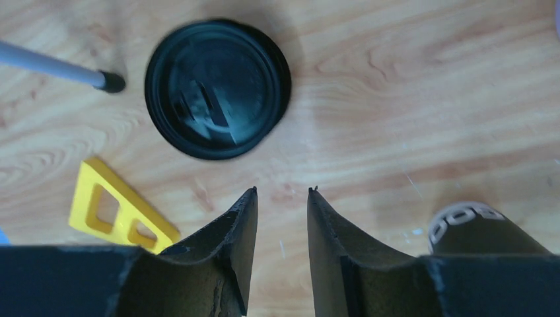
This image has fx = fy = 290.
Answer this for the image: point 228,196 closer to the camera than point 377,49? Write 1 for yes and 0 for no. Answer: 0
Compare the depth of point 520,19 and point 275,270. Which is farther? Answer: point 275,270
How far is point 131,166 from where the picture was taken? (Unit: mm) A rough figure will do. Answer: around 302 millimetres
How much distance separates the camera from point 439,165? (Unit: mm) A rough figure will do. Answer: around 234 millimetres
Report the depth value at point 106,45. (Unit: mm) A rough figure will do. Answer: around 261 millimetres
